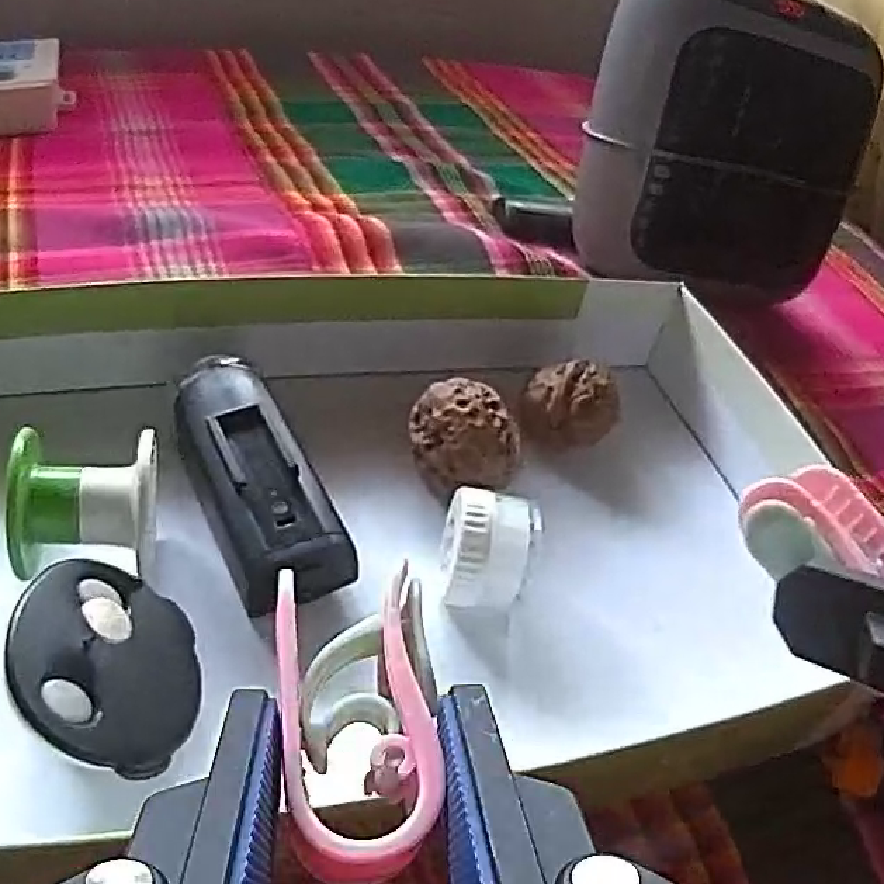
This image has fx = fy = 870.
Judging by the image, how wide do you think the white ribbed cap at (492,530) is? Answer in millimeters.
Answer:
20 millimeters
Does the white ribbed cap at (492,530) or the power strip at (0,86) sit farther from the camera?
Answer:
the power strip
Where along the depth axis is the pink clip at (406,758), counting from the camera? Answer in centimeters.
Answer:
11.2 centimeters
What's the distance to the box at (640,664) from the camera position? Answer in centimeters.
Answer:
19.7 centimeters
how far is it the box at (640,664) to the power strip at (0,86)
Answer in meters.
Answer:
0.345 meters
